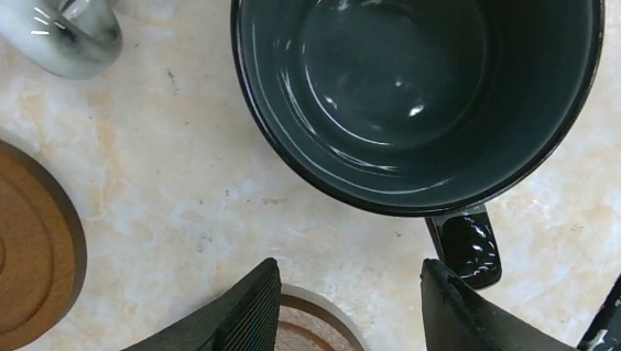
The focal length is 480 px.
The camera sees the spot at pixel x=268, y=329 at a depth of 122 mm.
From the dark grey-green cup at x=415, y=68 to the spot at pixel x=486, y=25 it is 31 mm.
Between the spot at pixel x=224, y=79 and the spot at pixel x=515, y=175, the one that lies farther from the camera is the spot at pixel x=224, y=79.
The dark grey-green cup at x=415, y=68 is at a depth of 192 mm.
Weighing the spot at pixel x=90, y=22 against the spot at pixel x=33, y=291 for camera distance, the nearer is the spot at pixel x=90, y=22.
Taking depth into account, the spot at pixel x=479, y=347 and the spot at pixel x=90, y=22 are 173 mm apart.
